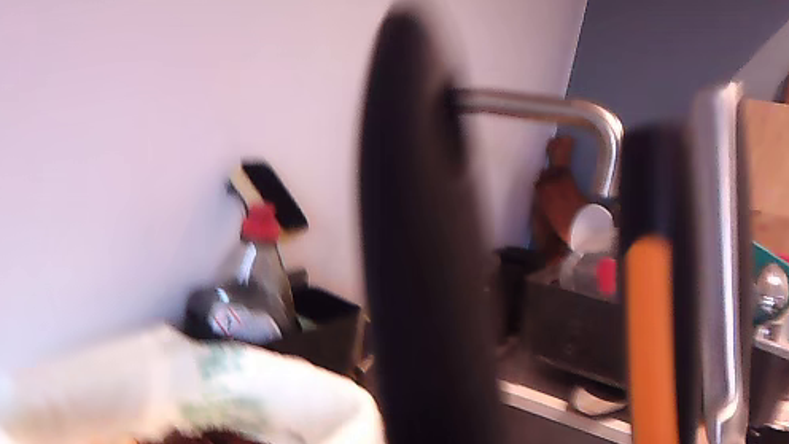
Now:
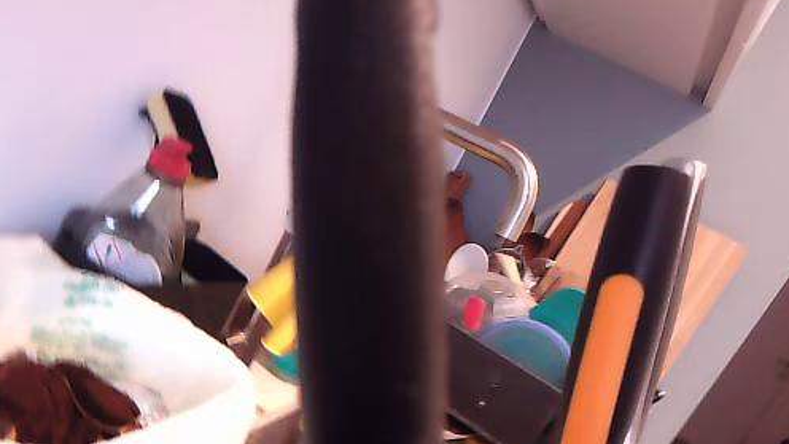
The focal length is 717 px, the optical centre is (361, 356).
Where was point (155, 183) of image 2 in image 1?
[252, 249]
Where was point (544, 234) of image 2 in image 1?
hidden
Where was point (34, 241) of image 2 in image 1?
[162, 329]
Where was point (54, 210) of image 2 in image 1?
[175, 295]
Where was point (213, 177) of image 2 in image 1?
[304, 225]
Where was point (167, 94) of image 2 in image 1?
[246, 166]
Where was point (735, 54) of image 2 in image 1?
out of view
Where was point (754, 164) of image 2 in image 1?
out of view
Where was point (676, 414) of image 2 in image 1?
out of view
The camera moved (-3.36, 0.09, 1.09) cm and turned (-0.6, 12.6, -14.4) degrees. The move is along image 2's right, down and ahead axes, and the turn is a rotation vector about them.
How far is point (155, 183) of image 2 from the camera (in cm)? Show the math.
In image 1: (252, 249)
Lens distortion: small
Without the rotation = (252, 249) rotated by (0.6, -12.6, 14.4) degrees = (117, 190)
Shift in x = 117 - 155 = -38 px
Pixels from centre = 117 - 361 = -244 px
Depth = (focal length × move right - pixels from centre × move ahead) / shift = (717 × (-3.36) - (-244) × 1.09) / (-38) = (-2409.12 - (-265.96)) / (-38) = -2143.16 / (-38) = 56.4 cm
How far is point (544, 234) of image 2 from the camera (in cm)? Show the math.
In image 1: hidden, so can't triangulate
Estimated depth ≈ 167.6 cm
